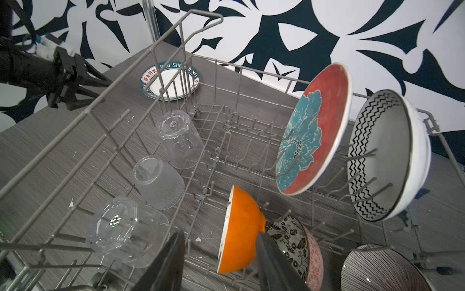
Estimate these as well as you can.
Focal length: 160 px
(1) displacement to the striped bowl located at (382, 269), fingertip origin, gripper axes
No need to be exact. Tell me briefly.
Solution: You'd move 239 mm right, 175 mm down and 82 mm forward.
(2) Lateral shift needed to align the end effector with the orange bowl located at (241, 232)? No need to be exact. Tell me briefly.
Solution: Estimate: 21 mm right.
(3) Does the TCP fall short of the orange bowl located at (241, 232) after 44 mm along its heading?
Solution: Yes
(4) Estimate the straight-line distance from the gripper tips to the black-and-white floral bowl located at (294, 239). No need to be exact. Tell me briefly.
Solution: My estimate: 193 mm.
